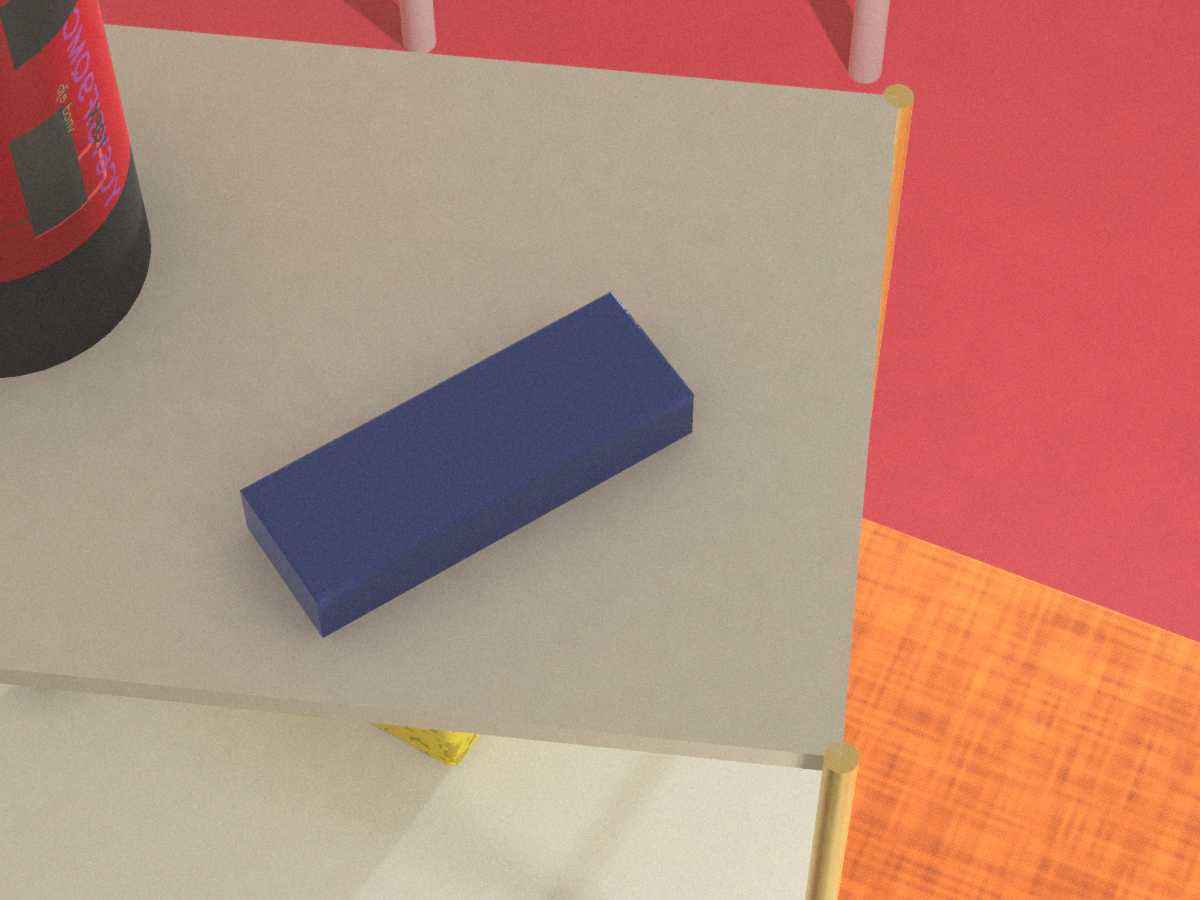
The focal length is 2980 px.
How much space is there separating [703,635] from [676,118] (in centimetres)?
15.7

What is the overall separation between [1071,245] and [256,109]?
1.698m

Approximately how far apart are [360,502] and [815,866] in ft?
0.481

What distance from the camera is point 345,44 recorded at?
8.336 feet

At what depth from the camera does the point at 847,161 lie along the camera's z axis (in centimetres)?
78.7

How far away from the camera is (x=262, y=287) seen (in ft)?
2.513

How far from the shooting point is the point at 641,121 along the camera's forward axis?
794 millimetres

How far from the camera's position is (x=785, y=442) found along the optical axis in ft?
2.429

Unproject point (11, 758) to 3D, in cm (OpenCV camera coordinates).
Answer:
(-17.9, 9.4, 90.5)

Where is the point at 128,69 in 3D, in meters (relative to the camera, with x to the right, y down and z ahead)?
(-0.127, -0.103, 0.804)

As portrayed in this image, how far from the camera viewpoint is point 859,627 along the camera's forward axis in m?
1.367

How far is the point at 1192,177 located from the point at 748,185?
68.69 inches

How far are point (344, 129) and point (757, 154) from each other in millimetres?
110

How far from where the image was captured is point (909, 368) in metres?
2.362

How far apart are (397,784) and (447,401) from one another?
0.210 metres

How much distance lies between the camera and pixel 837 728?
2.291ft

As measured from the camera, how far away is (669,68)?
2525mm

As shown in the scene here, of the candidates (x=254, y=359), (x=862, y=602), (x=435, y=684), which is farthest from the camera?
(x=862, y=602)

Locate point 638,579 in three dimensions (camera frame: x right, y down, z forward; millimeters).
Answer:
(9, 31, 720)

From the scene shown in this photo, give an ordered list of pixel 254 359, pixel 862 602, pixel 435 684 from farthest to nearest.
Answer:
pixel 862 602, pixel 254 359, pixel 435 684

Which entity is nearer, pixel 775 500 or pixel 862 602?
pixel 775 500
